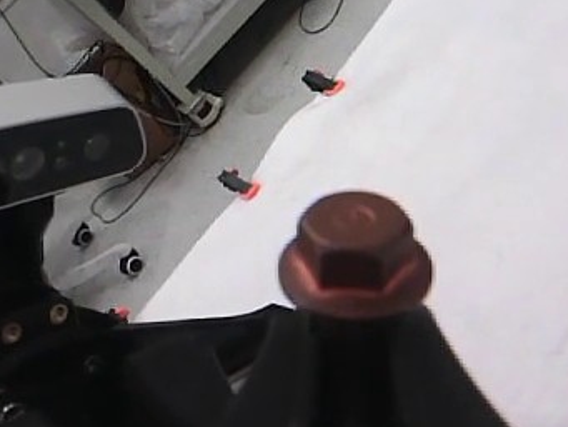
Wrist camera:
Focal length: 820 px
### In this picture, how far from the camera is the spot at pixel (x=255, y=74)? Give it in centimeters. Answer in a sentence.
From the viewpoint of this photo, the spot at pixel (x=255, y=74) is 249.4 cm away.

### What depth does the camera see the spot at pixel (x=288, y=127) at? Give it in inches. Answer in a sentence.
In this image, the depth of the spot at pixel (x=288, y=127) is roughly 30.4 in.

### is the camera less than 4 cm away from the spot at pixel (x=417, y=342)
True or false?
false

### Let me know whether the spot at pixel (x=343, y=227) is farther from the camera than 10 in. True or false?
false

